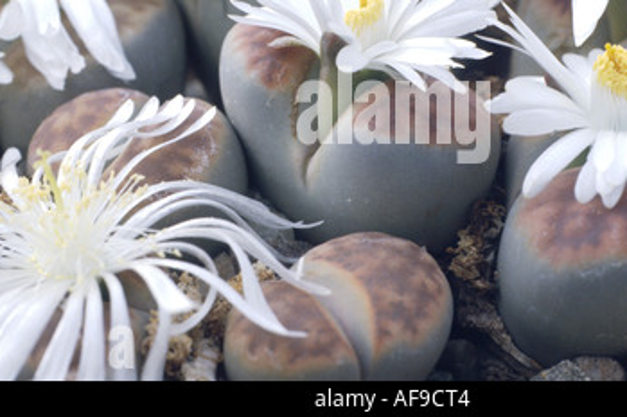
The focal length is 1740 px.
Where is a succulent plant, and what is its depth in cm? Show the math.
Pixel: (358, 160)
Opposite edges: (225, 92), (480, 196)
Span in the image = sqrt((480 - 225)**2 + (196 - 92)**2) = 275 px
Physical span ~ 3.0 cm
Distance from the camera = focal length * physical span / span in the image = 1740 * 3.0 / 275 = 19.0 cm
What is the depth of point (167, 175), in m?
0.190
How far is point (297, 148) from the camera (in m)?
0.193
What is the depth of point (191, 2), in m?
0.219
